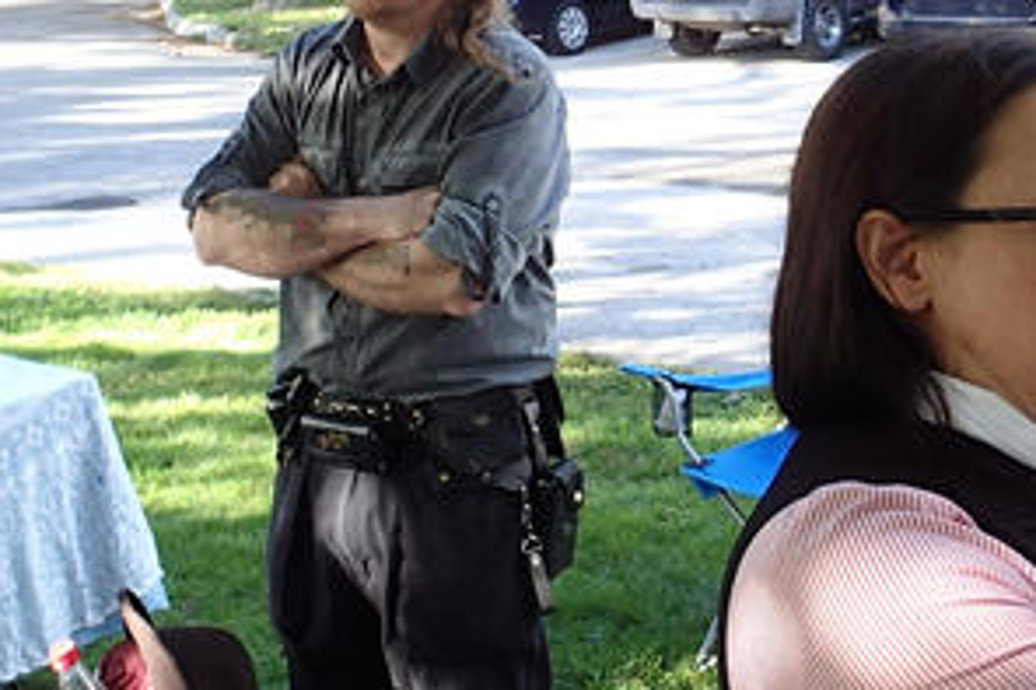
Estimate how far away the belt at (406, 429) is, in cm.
175.0
